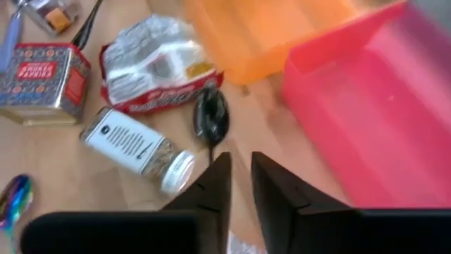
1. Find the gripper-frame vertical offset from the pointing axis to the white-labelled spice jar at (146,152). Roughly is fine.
43 millimeters down
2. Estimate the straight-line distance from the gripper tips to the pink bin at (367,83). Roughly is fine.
274 millimeters
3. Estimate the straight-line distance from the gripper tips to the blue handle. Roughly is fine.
384 millimeters
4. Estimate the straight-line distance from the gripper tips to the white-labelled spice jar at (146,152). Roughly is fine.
134 millimeters
